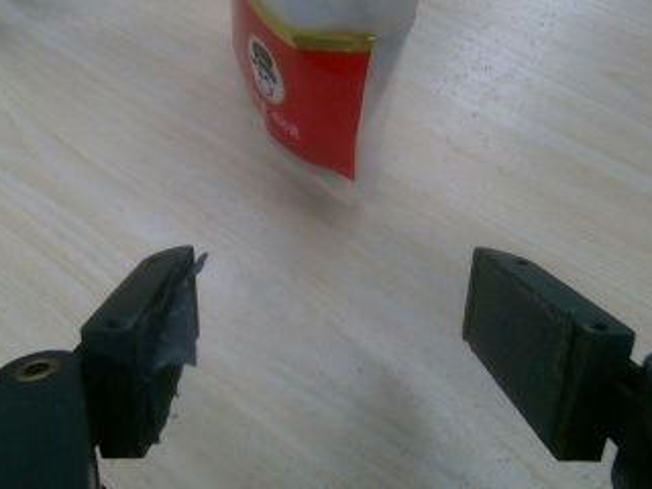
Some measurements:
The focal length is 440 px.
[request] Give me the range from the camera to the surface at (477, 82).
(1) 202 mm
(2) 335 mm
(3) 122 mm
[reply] (1) 202 mm
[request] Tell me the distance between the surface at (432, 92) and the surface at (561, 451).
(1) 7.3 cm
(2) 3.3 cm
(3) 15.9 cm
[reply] (3) 15.9 cm
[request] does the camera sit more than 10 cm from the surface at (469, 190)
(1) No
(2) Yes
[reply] (2) Yes
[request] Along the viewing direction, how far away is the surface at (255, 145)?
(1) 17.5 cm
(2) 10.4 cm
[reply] (1) 17.5 cm
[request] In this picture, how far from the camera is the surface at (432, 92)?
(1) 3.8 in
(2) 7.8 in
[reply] (2) 7.8 in
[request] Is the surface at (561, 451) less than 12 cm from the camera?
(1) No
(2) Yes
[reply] (2) Yes
